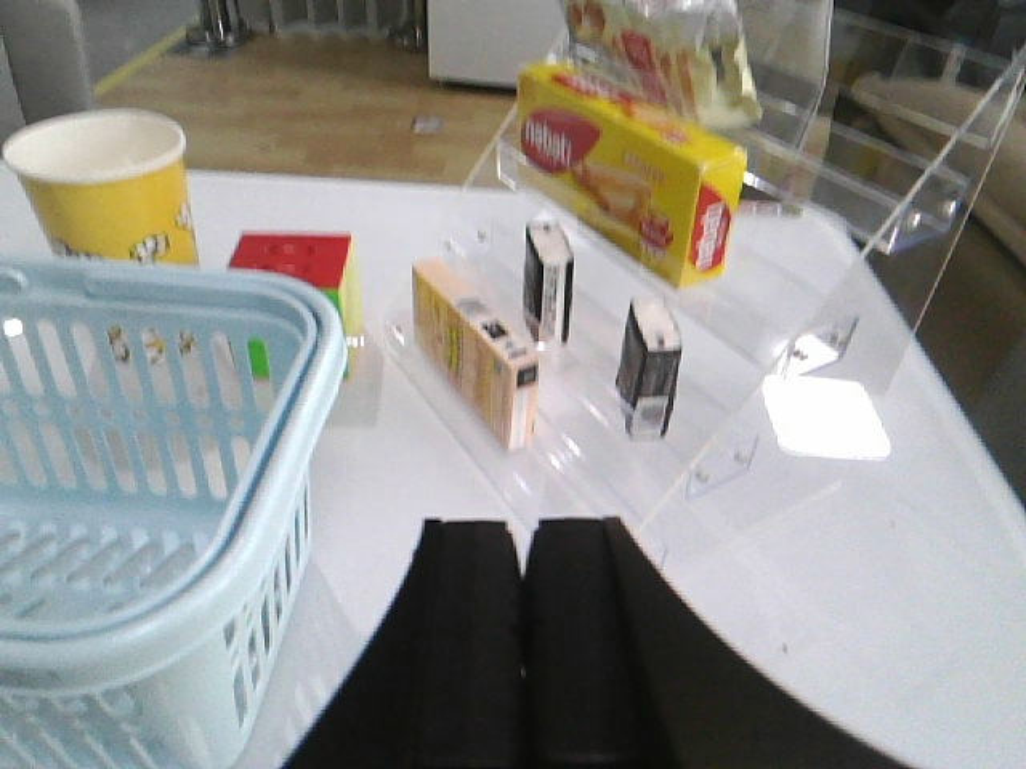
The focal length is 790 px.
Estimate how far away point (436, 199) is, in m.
0.887
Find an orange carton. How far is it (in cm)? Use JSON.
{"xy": [653, 180], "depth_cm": 47.9}
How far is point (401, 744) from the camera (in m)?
0.072
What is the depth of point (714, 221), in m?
0.474
